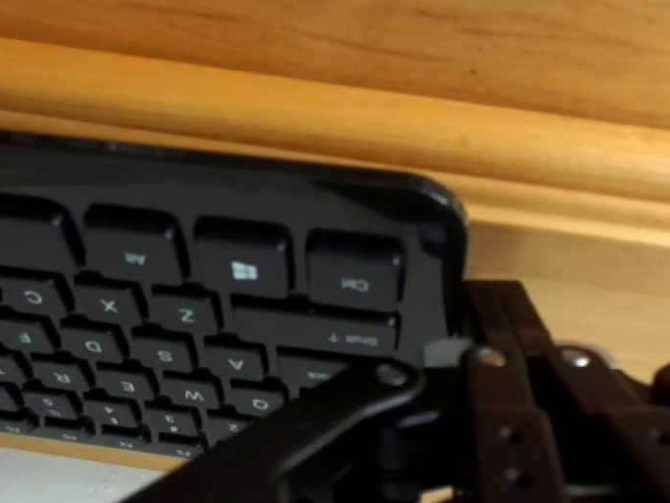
In this image, the depth of the spot at pixel [11, 87] is roughly 16.5 cm.
Looking at the spot at pixel [527, 320] and the black keyboard seen at [89, 288], what sits nearer the lens is the spot at pixel [527, 320].
For the spot at pixel [122, 296] versus the spot at pixel [168, 500], the deeper object is the spot at pixel [122, 296].
Along the camera's viewing axis, the spot at pixel [503, 171] is 15.7 cm out.
